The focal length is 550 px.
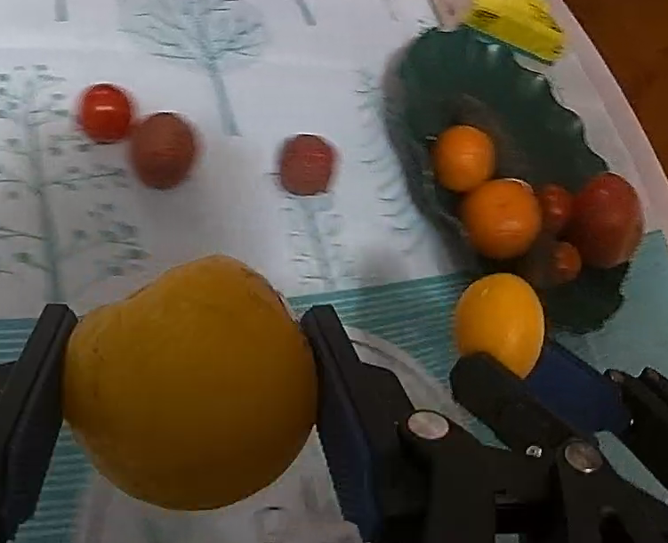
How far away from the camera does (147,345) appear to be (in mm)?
89

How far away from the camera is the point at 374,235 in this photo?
0.30 meters

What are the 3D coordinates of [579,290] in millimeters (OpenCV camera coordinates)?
(178, 20, 367)

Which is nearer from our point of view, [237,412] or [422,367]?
[237,412]

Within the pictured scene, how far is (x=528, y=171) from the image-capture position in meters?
0.33

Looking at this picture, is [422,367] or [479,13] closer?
[422,367]

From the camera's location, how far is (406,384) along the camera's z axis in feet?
0.89

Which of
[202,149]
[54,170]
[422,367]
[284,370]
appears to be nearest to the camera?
[284,370]

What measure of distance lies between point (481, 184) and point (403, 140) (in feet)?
0.20

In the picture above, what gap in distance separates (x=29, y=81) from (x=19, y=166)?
4.9 cm

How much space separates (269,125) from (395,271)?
10.3 cm

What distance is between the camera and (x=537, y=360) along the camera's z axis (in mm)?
185

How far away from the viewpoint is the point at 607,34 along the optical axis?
171.1 cm

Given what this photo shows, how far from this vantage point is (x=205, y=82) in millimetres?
274

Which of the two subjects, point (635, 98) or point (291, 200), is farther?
point (635, 98)

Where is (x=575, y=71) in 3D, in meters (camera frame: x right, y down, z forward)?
(0.296, -0.212, 0.569)

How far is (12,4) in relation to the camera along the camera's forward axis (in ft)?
0.74

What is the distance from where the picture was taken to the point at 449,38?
0.38m

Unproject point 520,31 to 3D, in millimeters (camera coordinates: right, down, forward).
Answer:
(178, -200, 438)

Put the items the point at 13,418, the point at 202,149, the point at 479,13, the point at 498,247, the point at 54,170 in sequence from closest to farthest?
the point at 13,418
the point at 54,170
the point at 202,149
the point at 498,247
the point at 479,13

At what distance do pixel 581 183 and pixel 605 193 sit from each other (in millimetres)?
75

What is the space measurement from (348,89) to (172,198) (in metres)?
0.15

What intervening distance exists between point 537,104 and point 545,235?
16.8 centimetres
